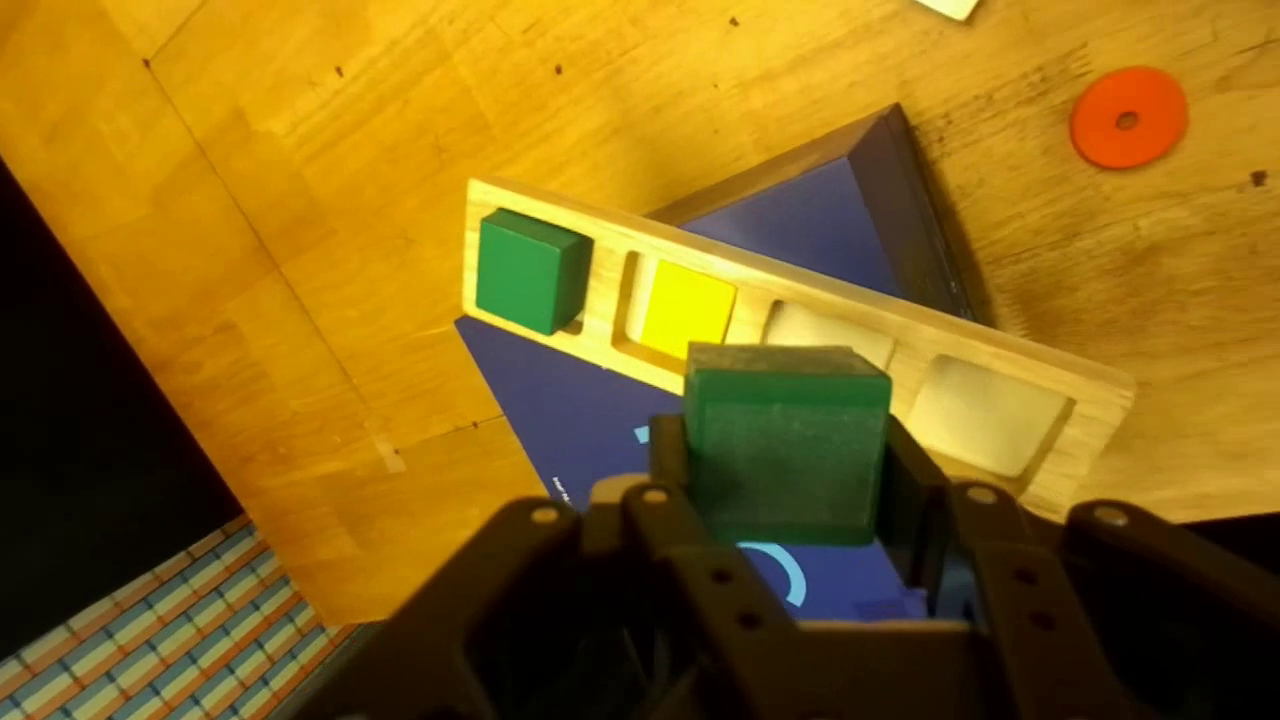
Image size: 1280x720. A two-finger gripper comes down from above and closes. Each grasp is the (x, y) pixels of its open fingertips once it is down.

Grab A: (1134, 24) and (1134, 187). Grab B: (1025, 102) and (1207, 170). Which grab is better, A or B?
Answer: B

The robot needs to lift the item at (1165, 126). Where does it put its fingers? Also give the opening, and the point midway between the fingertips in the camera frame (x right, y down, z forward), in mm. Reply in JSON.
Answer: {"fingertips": [[1087, 42], [1173, 180]], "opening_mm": 63, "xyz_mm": [186, -96, 280]}

